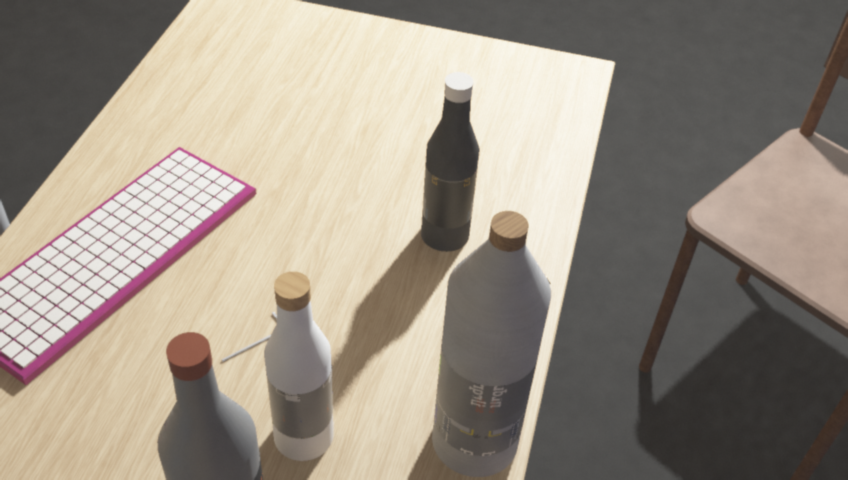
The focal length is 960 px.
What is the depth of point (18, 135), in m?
2.529
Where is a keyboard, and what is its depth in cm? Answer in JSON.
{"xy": [110, 258], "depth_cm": 109.8}
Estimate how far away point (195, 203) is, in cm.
116.5
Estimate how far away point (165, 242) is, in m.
1.119
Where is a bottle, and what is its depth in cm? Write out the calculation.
Location: (298, 373)
Opposite edges: (265, 367), (330, 364)
Size in the image = √((330 - 265)² + (367 - 364)²) = 65 px
Real size ≈ 5.7 cm
Depth = focal length × real size / size in the image = 960 × 5.7 / 65 = 84.2 cm
